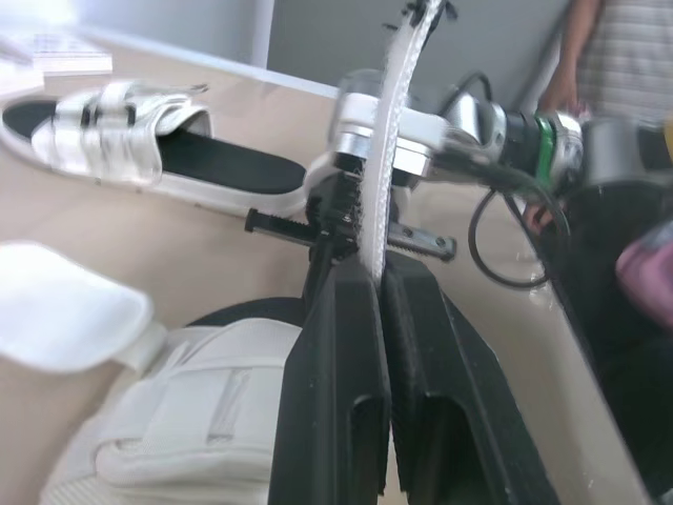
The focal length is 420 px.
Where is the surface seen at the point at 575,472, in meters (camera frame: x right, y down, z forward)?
(0.117, 0.110, 0.201)

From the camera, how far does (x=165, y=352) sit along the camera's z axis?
0.156m

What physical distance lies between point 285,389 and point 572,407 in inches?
9.33

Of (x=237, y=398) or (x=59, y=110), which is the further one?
(x=59, y=110)

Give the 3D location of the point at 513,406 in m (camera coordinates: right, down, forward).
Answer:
(0.025, 0.022, 0.058)

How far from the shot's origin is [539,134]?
304 mm

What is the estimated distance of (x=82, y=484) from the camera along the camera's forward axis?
0.139 metres

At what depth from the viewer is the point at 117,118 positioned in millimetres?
302

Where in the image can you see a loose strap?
(391, 138)

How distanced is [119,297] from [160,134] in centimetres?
19.2

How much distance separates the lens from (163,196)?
324mm

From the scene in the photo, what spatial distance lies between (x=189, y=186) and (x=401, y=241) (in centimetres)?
17.7

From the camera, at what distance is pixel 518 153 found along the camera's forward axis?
30.6 cm

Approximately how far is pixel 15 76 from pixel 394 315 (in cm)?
54.3

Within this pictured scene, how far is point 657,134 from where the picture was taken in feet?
0.961

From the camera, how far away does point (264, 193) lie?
32.2cm

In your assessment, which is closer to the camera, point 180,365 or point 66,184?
point 180,365

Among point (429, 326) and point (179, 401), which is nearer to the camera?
point (429, 326)
